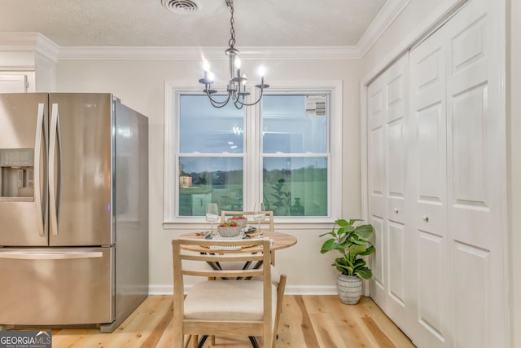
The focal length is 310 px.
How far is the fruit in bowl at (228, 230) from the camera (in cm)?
220.7
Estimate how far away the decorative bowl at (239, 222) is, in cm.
245.5
